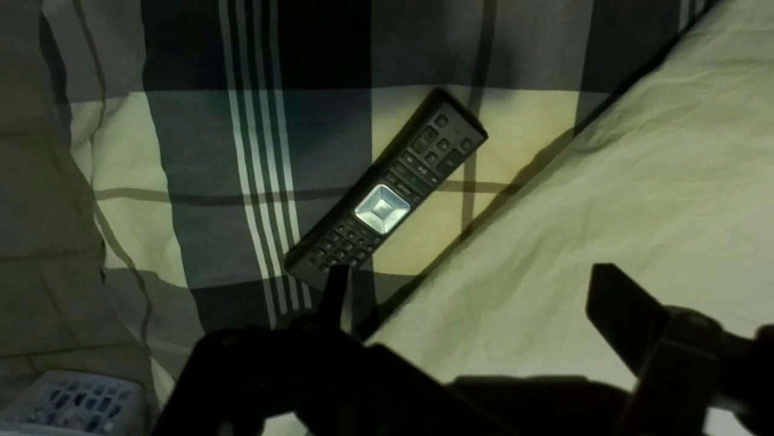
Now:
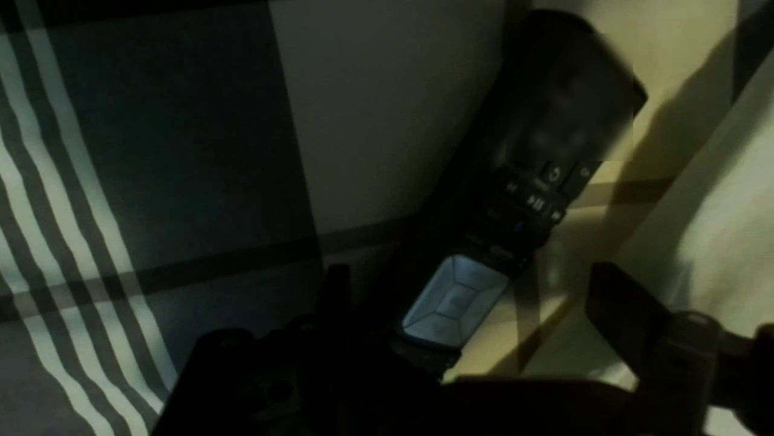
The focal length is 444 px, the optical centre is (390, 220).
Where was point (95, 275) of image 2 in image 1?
[277, 190]
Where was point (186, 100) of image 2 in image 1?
[329, 125]
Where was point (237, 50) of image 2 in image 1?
[353, 108]
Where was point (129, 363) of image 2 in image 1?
[282, 227]
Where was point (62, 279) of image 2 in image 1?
[263, 191]
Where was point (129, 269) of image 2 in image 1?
[291, 189]
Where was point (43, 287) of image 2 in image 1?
[255, 193]
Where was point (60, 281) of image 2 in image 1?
[262, 191]
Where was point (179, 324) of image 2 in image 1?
[306, 216]
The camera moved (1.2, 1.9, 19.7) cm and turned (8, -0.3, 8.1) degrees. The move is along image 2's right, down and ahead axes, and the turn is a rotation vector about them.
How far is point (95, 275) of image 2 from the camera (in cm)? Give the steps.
Match in image 1: (277, 190)
Lens distortion: small
Corrected for the turn = (277, 190) rotated by (-8, 0.3, -8.1) degrees = (280, 268)
Shift in x = 280 - 95 = 185 px
Pixels from centre = 280 - 390 = -110 px
Depth = (focal length * move right - pixels from centre * move ahead) / shift = (444 * 1.2 - (-110) * 19.7) / 185 = (532.8 - (-2167)) / 185 = 2699.8 / 185 = 14.6 cm
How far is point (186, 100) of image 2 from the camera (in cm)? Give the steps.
Match in image 1: (329, 125)
Lens distortion: small
Corrected for the turn = (329, 125) rotated by (-8, 0.3, -8.1) degrees = (324, 197)
Shift in x = 324 - 186 = 138 px
Pixels from centre = 324 - 390 = -66 px
Depth = (focal length * move right - pixels from centre * move ahead) / shift = (444 * 1.2 - (-66) * 19.7) / 138 = (532.8 - (-1300.2)) / 138 = 1833 / 138 = 13.3 cm
